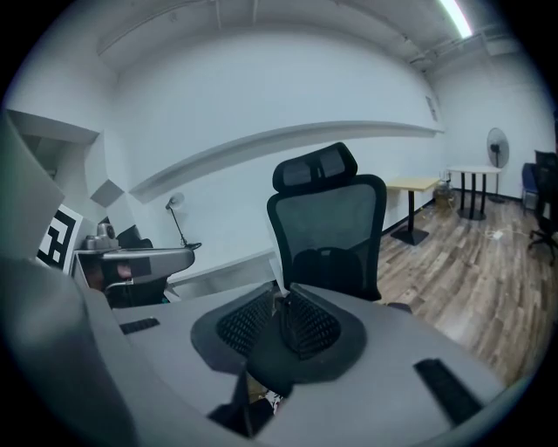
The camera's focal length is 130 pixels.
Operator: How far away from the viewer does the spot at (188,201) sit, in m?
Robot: 1.014 m.
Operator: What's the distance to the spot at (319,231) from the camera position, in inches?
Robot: 21.3 in.
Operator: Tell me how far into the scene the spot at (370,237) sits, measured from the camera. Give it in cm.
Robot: 43.3 cm.
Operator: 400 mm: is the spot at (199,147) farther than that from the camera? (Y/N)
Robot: Y.
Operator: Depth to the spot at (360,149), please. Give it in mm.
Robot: 1222 mm.
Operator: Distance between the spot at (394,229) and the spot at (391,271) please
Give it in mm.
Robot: 847 mm.
